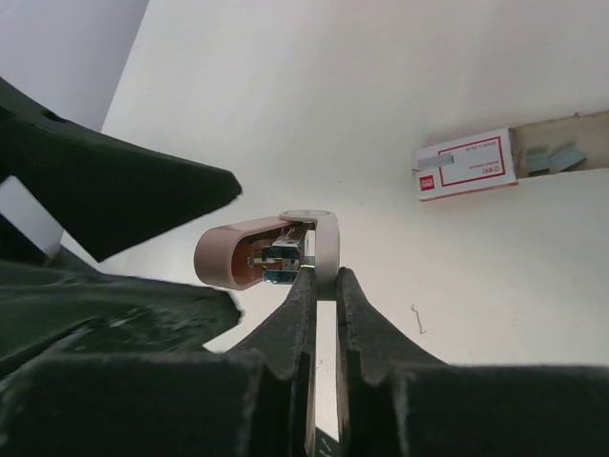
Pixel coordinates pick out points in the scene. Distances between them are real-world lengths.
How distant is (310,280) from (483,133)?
19.8 cm

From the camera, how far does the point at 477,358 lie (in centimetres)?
25.2

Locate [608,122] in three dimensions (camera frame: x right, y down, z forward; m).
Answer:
(0.184, -0.064, 0.232)

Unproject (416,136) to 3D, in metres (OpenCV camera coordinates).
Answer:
(0.088, -0.072, 0.314)

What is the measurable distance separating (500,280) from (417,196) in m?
0.08

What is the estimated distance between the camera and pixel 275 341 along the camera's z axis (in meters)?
0.08

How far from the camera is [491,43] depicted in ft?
0.96

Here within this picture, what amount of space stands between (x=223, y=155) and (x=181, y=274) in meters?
0.14

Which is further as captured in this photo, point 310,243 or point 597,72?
point 597,72

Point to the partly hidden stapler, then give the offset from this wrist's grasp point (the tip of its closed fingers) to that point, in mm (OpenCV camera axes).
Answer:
(231, 255), offset (-34, -8, -4)

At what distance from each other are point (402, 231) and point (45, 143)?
0.23m

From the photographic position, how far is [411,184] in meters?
0.31

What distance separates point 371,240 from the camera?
31.8 centimetres

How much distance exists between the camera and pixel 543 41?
269 mm

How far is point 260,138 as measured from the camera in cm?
42.4

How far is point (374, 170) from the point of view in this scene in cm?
33.0

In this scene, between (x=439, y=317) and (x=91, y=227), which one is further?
(x=439, y=317)

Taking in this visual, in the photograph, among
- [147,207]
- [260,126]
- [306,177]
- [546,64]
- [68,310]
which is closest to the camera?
[68,310]
